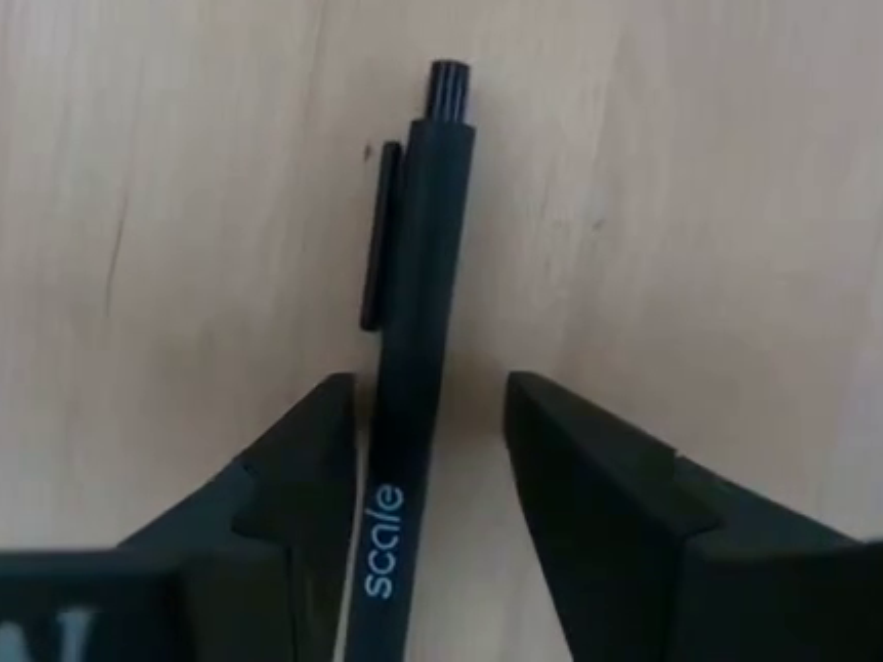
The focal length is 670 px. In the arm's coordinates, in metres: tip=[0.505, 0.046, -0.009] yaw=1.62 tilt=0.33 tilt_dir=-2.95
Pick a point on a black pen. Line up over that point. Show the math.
Black pen: at (414, 273)
Spot straight below the gripper: (442, 403)
Gap right in the picture: about -0.004 m
Gap up in the picture: about 0.022 m
Picture right, in the arm's axes = (cos(yaw), sin(yaw)) = (cos(1.62), sin(1.62)) = (-0.049, 0.999)
Picture up, in the arm's axes = (-sin(yaw), cos(yaw)) = (-0.999, -0.049)
Move = gap right * picture right + gap up * picture up = -0.004 * (-0.049, 0.999) + 0.022 * (-0.999, -0.049) = (-0.022, -0.005) m
New position = tip + move = (0.505, 0.046) + (-0.022, -0.005) = (0.483, 0.041) m
Length of the move = sqrt((-0.022)^2 + (-0.005)^2) = 0.023 m
Lined up to begin with (within 0.02 m)? 0.023 >= 0.02, so no
